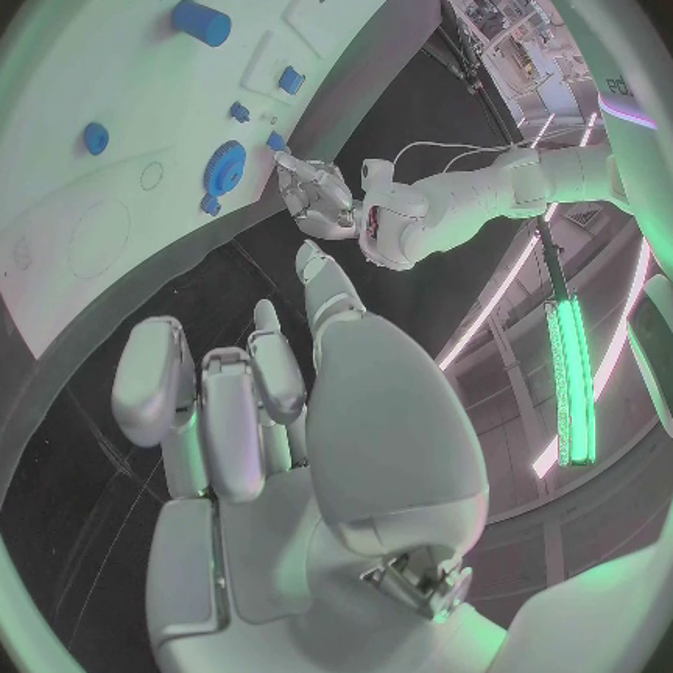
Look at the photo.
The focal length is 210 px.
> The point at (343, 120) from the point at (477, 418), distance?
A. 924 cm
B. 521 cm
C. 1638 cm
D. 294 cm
D
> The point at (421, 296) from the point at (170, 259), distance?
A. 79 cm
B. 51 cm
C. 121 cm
C
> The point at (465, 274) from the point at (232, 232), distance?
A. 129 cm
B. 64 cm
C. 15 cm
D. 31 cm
A
